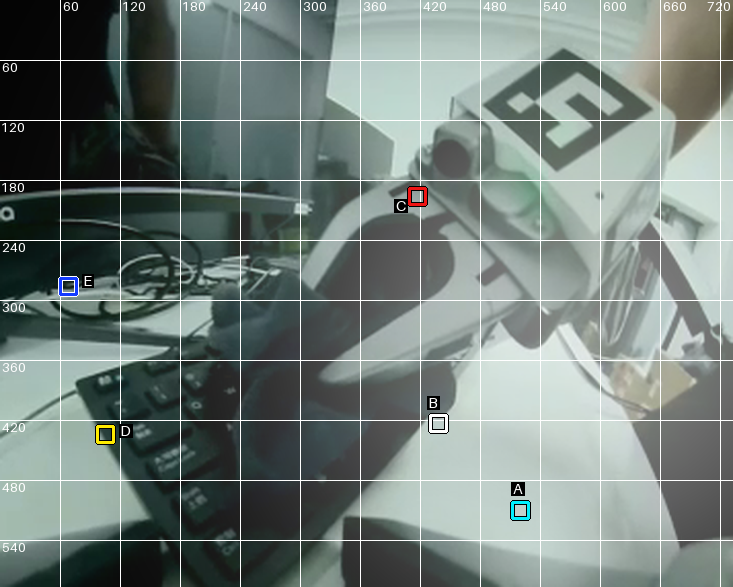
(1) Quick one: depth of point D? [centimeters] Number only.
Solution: 8.2
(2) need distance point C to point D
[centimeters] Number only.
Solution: 18.6
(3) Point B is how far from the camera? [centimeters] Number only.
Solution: 19.4
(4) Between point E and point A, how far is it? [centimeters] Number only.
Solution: 45.0
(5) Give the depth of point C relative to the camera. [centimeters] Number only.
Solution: 17.2
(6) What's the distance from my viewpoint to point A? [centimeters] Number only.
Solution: 14.1
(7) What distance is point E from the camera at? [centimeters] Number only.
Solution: 25.0
